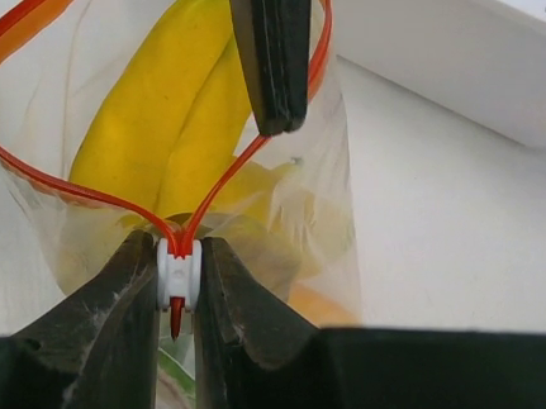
Give the pixel coordinates of a small white slider.
Answer:
x=176, y=272
